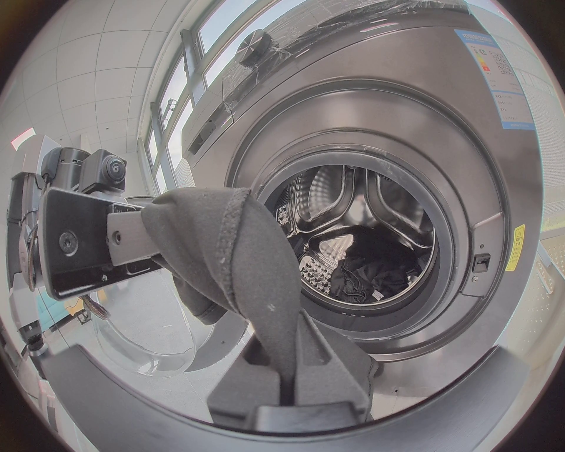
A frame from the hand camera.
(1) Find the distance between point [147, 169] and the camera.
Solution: 262.9 centimetres
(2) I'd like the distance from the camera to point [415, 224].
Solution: 35.4 centimetres
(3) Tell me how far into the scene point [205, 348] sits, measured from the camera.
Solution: 27.8 centimetres
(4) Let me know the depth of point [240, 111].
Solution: 18.9 centimetres
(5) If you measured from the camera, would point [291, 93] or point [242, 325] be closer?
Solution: point [291, 93]
